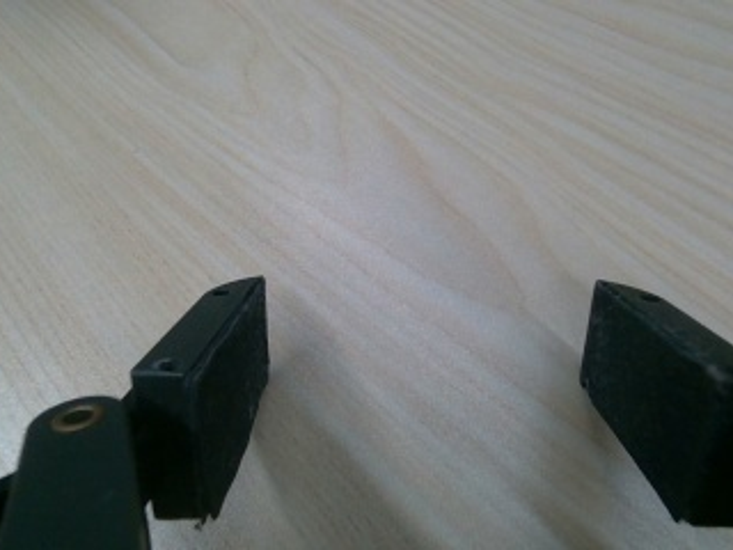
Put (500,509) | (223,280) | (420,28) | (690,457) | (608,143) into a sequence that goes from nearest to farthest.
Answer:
1. (690,457)
2. (500,509)
3. (223,280)
4. (608,143)
5. (420,28)

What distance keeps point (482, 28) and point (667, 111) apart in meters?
0.07

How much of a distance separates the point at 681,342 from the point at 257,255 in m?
0.09

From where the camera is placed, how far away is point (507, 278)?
0.12 metres

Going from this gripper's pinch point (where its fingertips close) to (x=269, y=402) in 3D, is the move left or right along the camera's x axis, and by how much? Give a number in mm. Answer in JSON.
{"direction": "left", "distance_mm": 31}

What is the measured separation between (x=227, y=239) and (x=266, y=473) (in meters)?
0.06

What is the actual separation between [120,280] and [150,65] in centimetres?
8.0

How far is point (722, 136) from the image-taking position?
140 mm

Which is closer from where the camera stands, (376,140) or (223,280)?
(223,280)

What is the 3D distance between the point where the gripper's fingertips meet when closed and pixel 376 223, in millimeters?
26

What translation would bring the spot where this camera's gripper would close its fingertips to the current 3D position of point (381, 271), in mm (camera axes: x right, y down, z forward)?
(-8, -7, 7)

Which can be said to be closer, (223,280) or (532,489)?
(532,489)

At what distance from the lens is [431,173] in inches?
5.29

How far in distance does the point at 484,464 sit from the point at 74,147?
0.447 feet

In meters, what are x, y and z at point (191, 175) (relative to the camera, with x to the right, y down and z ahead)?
(-0.047, -0.027, 0.135)

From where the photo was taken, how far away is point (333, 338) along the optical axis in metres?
0.11

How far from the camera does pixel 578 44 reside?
0.530 ft

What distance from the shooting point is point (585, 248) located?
0.397 ft

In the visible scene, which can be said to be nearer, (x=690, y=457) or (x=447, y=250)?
(x=690, y=457)

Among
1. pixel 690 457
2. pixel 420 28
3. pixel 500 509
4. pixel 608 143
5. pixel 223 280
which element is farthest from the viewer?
pixel 420 28

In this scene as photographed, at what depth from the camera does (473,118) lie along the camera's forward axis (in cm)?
14.5

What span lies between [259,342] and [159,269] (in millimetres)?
48

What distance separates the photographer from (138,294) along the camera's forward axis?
4.61 inches

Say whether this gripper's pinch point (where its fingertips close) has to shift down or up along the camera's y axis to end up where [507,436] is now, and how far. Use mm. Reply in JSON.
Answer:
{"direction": "down", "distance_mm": 26}

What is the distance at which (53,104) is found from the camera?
15.1 centimetres

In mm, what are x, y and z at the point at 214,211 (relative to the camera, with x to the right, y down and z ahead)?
(-39, -16, 129)

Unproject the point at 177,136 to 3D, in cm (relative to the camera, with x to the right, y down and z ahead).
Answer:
(-5.4, -4.0, 14.3)
